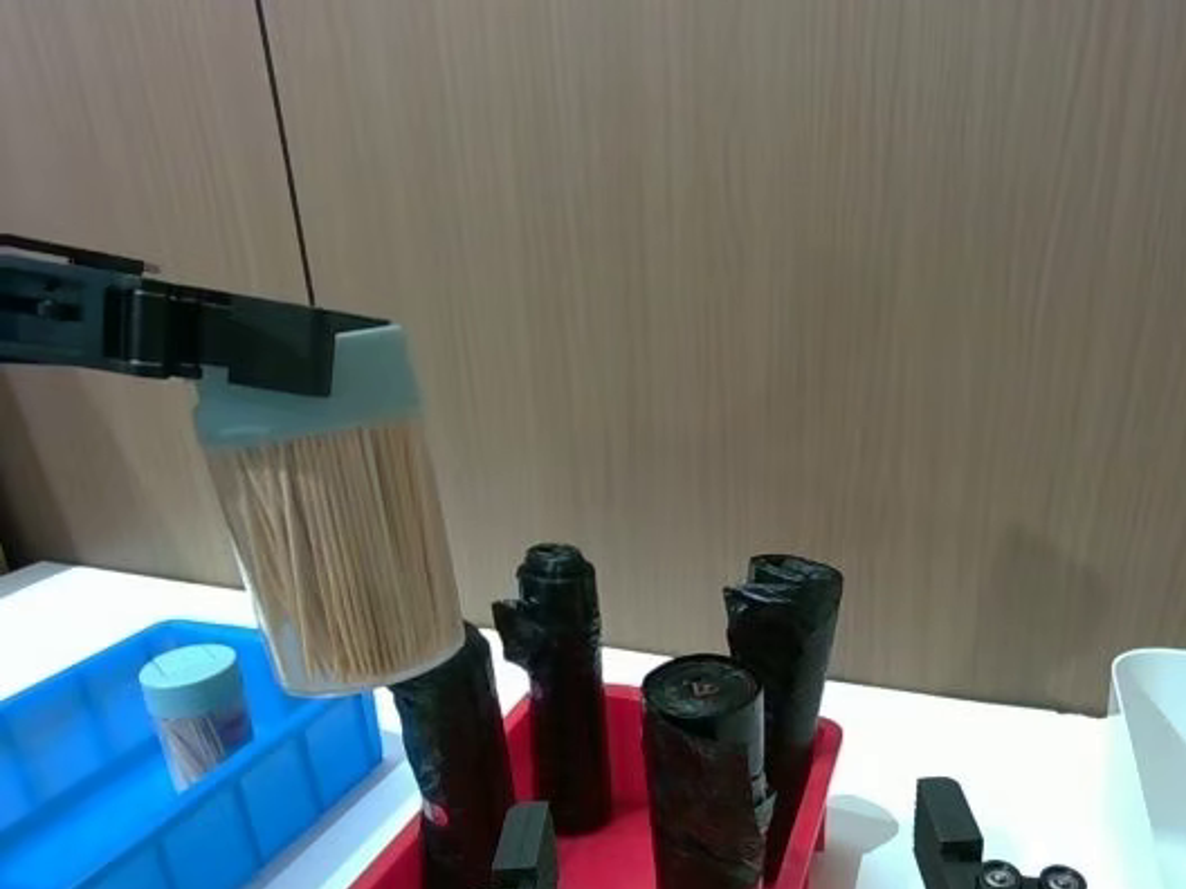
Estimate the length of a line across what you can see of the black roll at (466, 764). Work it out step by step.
Real size: about 3.8 cm
Endpoints: (413, 773), (507, 758)
Size in pixels = sqrt((507 - 413)^2 + (773 - 758)^2) = 95 px
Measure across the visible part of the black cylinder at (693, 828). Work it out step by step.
Real size: about 4.3 cm
Endpoints: (652, 832), (766, 823)
Size in pixels = sqrt((766 - 652)^2 + (832 - 823)^2) = 114 px
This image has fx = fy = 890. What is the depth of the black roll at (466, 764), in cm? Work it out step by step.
Distance = focal length * real size / size in pixels = 890 * 3.8 / 95 = 35.6 cm
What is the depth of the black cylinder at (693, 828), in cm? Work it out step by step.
Distance = focal length * real size / size in pixels = 890 * 4.3 / 114 = 33.6 cm
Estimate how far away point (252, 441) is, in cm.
18.9
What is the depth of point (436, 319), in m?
0.642
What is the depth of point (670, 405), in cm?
61.1
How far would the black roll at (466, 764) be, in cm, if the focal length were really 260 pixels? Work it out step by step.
Distance = focal length * real size / size in pixels = 260 * 3.8 / 95 = 10.4 cm
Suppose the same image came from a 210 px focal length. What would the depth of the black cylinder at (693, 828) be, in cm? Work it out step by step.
Distance = focal length * real size / size in pixels = 210 * 4.3 / 114 = 7.9 cm
